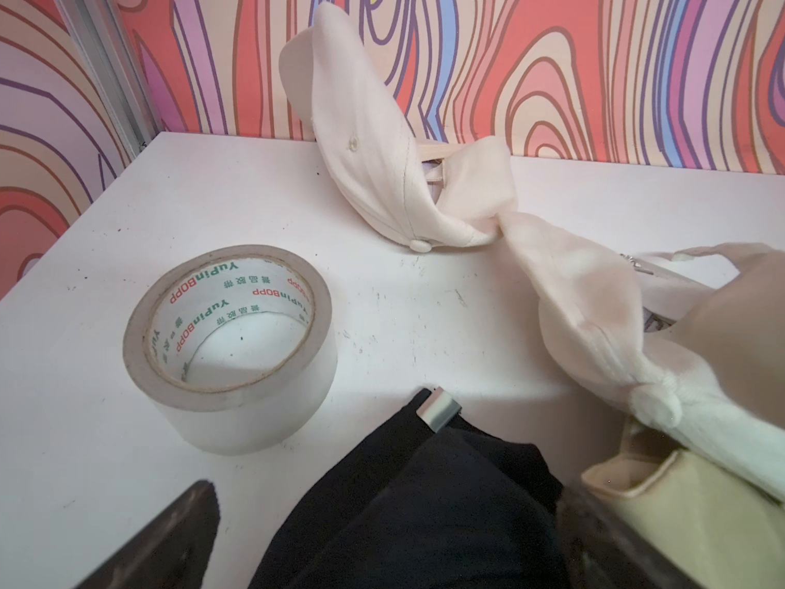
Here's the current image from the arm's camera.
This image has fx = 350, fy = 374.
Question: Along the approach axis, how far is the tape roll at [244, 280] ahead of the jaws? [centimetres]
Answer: 12.6cm forward.

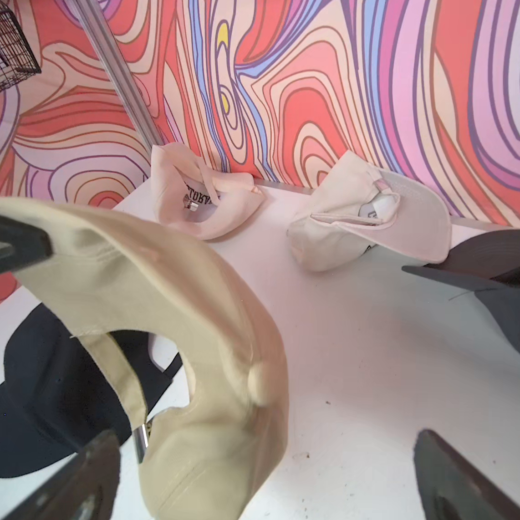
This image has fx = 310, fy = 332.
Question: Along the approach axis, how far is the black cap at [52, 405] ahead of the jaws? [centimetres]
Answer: 15.7cm forward.

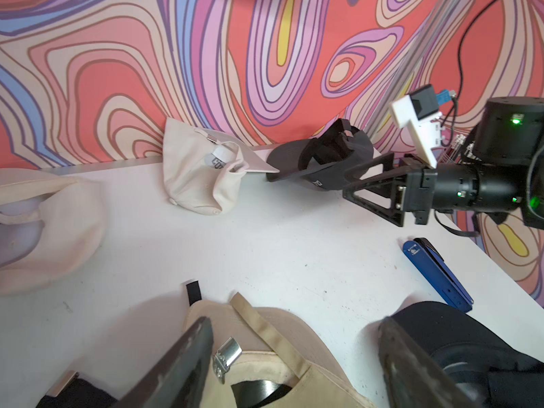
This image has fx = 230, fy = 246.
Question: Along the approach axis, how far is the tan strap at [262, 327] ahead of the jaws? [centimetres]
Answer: 12.3cm forward.

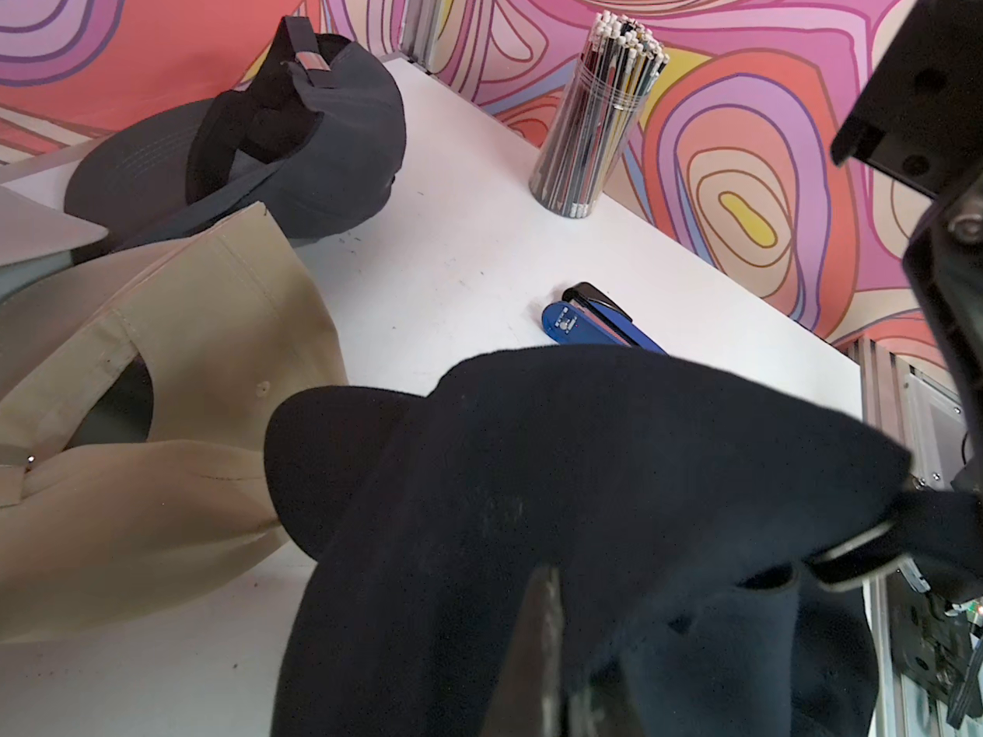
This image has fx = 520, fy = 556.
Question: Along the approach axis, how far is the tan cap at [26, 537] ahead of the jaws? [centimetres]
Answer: 6.0cm forward.

